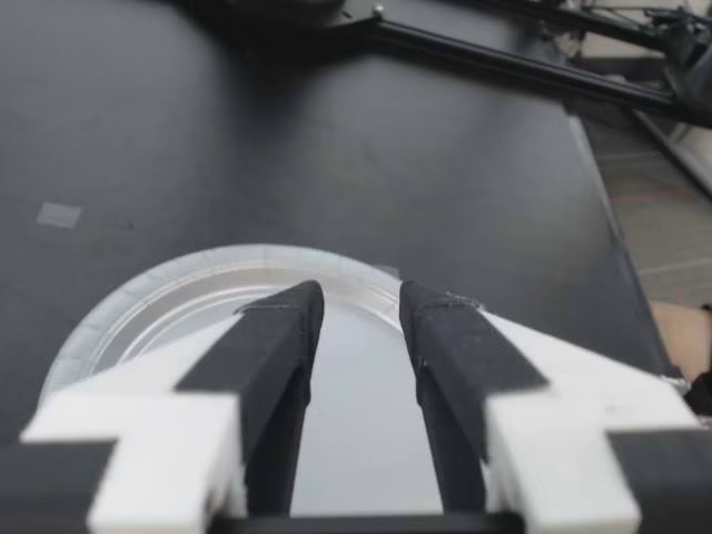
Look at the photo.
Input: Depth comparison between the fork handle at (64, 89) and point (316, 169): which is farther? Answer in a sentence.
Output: I can't see the fork handle here.
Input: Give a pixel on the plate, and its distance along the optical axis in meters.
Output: (167, 295), 0.416 meters
